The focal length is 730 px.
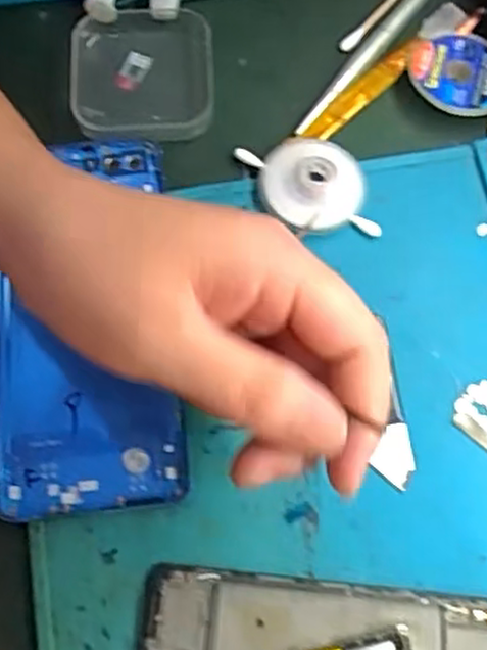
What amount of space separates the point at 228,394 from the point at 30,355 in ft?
0.38

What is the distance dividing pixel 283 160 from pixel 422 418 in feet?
0.40

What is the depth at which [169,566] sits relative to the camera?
274 mm

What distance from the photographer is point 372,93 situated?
33.1cm

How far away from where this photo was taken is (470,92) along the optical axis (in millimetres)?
322

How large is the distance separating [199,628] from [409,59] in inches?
10.00

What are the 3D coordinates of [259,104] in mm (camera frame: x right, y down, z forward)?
(7, -102, 332)

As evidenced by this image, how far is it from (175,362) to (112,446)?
0.09 metres

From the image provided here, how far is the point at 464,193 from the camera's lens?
31.8 centimetres

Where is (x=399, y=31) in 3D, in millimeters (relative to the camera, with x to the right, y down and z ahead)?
(73, -138, 339)

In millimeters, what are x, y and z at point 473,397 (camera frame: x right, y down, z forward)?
(90, 28, 295)

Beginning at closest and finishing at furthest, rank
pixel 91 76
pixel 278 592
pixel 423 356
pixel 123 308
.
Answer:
pixel 123 308 → pixel 278 592 → pixel 423 356 → pixel 91 76

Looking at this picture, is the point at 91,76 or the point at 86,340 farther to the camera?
the point at 91,76

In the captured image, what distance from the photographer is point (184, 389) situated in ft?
0.69

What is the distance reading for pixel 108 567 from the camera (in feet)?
0.90

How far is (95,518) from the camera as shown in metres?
0.28

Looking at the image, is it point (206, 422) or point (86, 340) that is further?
point (206, 422)

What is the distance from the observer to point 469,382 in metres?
0.30

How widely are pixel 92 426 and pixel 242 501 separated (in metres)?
0.07

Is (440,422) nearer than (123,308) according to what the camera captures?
No

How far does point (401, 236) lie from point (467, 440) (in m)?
0.09

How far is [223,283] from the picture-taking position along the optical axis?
0.21 metres

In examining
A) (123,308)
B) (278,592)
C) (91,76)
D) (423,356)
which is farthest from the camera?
(91,76)
